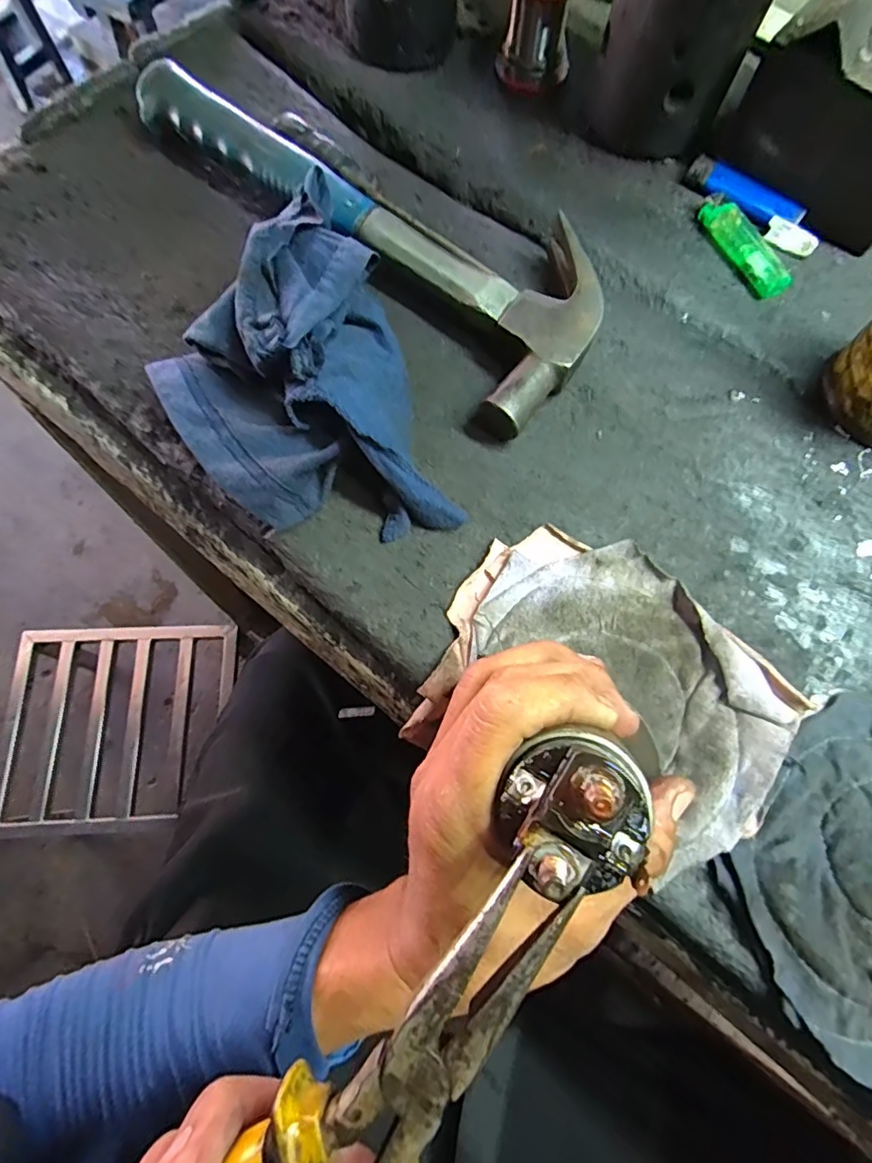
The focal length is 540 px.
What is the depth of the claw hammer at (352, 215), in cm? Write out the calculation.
Edges: (160, 57), (542, 402)
True size parallel to the image plane ≈ 32.5 cm
Size in pixels = sqrt((542 - 160)^2 + (402 - 57)^2) = 515 px
Distance = focal length * true size / size in pixels = 540 * 32.5 / 515 = 34.1 cm
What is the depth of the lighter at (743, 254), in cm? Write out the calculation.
Edges: (705, 200), (780, 295)
True size parallel to the image plane ≈ 7.7 cm
Size in pixels = sqrt((780 - 705)^2 + (295 - 200)^2) = 121 px
Distance = focal length * true size / size in pixels = 540 * 7.7 / 121 = 34.4 cm
